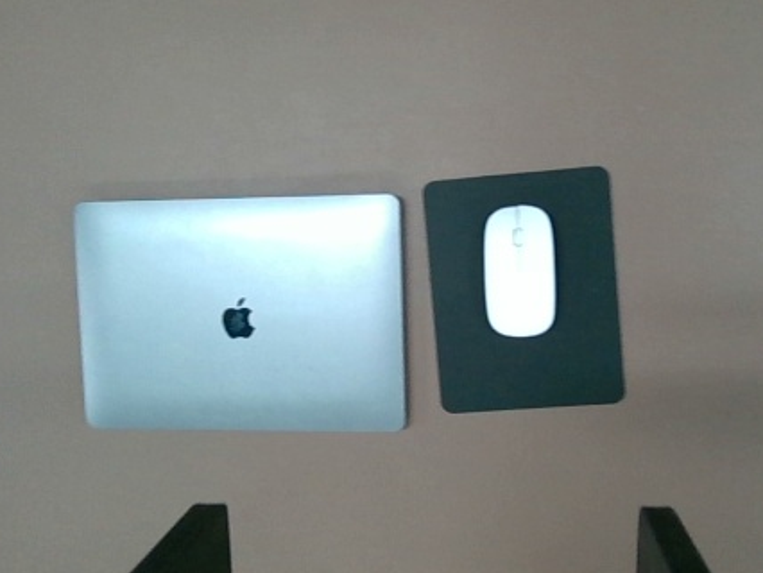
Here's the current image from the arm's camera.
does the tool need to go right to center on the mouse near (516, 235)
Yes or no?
yes
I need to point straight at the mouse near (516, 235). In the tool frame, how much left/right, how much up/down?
right 4.4 centimeters, up 6.2 centimeters
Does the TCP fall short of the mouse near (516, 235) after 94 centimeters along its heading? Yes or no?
no
